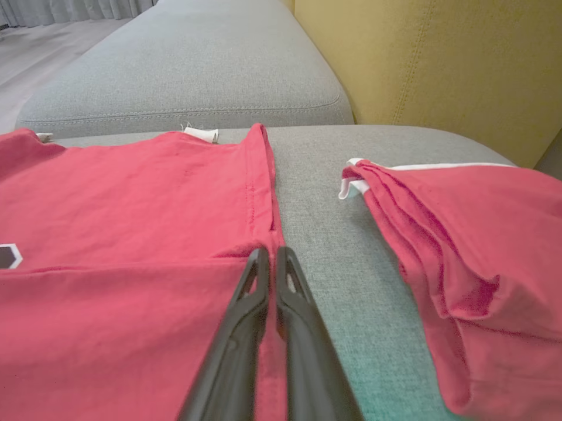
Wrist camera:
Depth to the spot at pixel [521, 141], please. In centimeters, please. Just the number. 45.3
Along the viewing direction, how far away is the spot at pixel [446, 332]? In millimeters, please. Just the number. 122
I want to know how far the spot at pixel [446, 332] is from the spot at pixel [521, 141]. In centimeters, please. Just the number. 47.1
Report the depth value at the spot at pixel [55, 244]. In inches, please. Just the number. 6.1
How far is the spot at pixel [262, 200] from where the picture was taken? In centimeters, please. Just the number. 18.4
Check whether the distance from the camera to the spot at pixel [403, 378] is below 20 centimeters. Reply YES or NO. YES
